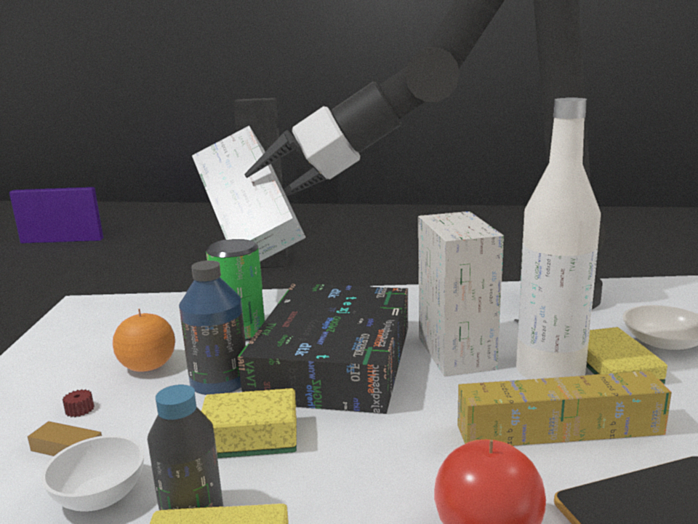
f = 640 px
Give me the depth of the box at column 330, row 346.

0.685 meters

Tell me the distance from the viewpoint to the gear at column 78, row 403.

0.676 meters

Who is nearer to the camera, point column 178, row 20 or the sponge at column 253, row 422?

the sponge at column 253, row 422

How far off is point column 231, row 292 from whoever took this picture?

0.704 meters

